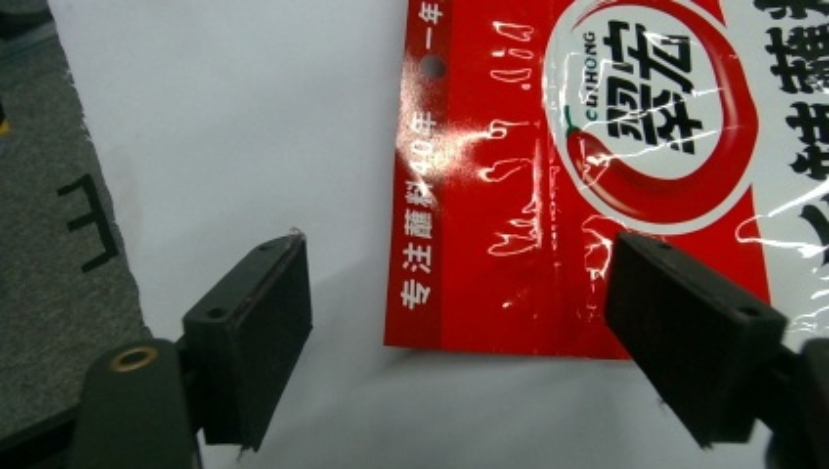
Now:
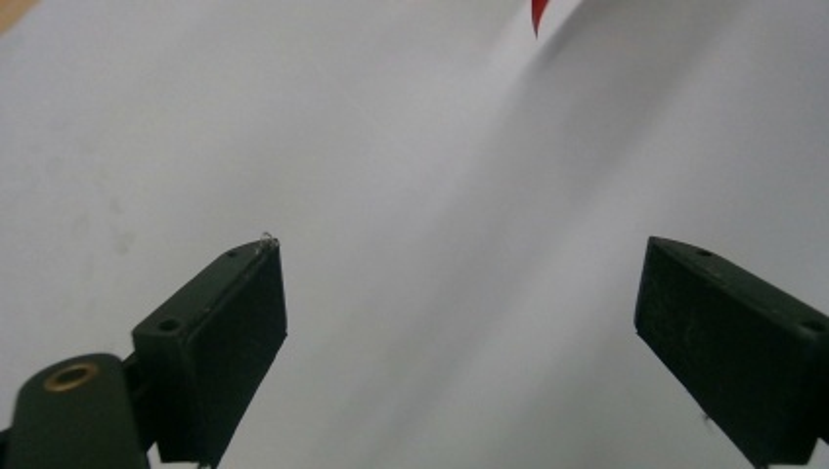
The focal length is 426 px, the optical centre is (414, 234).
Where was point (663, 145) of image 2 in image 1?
out of view
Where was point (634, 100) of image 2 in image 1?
out of view
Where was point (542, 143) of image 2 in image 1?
out of view
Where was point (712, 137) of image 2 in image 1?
out of view
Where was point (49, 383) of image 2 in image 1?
on the gripper
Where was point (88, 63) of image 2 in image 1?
out of view
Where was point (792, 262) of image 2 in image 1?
out of view
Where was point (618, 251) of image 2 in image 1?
out of view
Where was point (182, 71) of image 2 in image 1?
out of view
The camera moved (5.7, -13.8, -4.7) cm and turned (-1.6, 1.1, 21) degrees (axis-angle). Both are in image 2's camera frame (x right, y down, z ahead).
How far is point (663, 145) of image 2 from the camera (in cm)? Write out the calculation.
In image 1: out of view, so can't triangulate
Depth ~ 19.7 cm
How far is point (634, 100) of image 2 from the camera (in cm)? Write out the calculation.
In image 1: out of view, so can't triangulate
Depth ~ 20.5 cm
